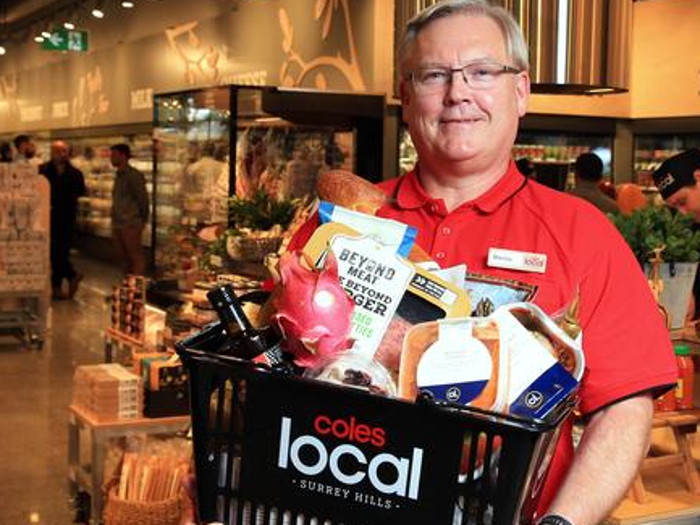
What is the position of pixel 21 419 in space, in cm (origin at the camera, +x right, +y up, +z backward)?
(-209, -100, -745)

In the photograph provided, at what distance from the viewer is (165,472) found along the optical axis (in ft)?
15.6

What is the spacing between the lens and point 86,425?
203 inches

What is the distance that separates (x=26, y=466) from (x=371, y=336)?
211 inches

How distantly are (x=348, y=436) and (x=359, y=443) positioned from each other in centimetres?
2

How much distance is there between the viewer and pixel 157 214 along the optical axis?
1013cm

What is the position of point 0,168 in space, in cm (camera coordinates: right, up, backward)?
(-305, 82, -1021)

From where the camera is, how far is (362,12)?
35.4 feet

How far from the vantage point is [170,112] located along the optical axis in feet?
31.6

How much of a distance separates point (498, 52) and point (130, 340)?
200 inches

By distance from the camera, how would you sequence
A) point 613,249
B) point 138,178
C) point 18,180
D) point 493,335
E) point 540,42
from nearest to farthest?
point 493,335 → point 613,249 → point 540,42 → point 18,180 → point 138,178

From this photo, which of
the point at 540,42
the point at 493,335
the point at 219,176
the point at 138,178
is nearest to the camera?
the point at 493,335

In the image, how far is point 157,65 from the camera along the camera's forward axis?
1596cm

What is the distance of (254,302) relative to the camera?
1.63 meters

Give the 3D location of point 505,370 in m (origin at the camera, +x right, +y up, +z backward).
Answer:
(0.17, -0.12, -1.31)

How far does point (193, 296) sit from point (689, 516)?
3.41 m

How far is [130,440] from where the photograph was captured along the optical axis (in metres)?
4.98

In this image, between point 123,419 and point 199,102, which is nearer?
point 123,419

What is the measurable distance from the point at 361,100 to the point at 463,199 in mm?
8262

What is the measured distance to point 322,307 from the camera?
4.29 ft

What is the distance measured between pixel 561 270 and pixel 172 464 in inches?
133

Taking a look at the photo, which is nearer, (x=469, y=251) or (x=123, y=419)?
(x=469, y=251)
